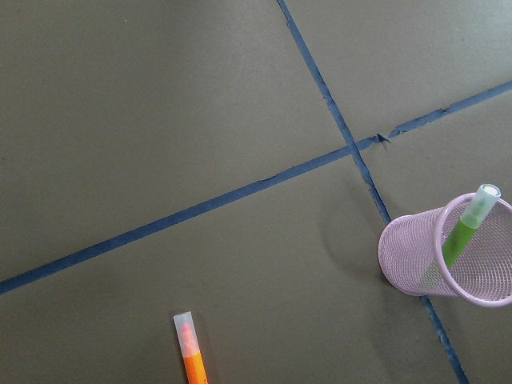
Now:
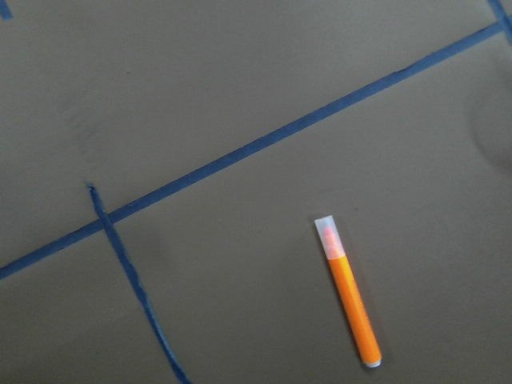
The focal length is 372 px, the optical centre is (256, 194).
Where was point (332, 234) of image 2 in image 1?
[189, 331]
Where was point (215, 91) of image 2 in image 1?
[89, 183]
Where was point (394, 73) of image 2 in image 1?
[258, 181]
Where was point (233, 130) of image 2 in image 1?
[102, 222]
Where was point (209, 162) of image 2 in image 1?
[73, 251]
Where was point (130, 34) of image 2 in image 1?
[11, 121]
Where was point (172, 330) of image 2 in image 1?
out of view
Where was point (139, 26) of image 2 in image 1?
[21, 115]
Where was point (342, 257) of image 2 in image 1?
[195, 355]
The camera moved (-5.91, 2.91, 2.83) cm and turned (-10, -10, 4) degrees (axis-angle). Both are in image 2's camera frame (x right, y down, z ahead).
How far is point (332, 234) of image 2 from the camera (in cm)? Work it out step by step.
In image 1: (189, 331)
Lens distortion: small
With the camera's turn undone = (189, 331) rotated by (10, 10, -4) degrees = (263, 261)
Parallax in x = 263 - 332 = -69 px
Pixels from centre = 263 - 256 = 7 px
Depth = (focal length * move right - pixels from centre * move ahead) / parallax = (372 * (-5.91) - 7 * 2.83) / (-69) = (-2198.52 - 19.81) / (-69) = -2218.33 / (-69) = 32.1 cm
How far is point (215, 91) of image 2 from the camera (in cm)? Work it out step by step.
In image 1: (89, 183)
Lens distortion: small
With the camera's turn undone = (89, 183) rotated by (10, 10, -4) degrees = (157, 129)
Parallax in x = 157 - 215 = -58 px
Pixels from centre = 157 - 256 = -99 px
Depth = (focal length * move right - pixels from centre * move ahead) / parallax = (372 * (-5.91) - (-99) * 2.83) / (-58) = (-2198.52 - (-280.17)) / (-58) = -1918.35 / (-58) = 33.1 cm
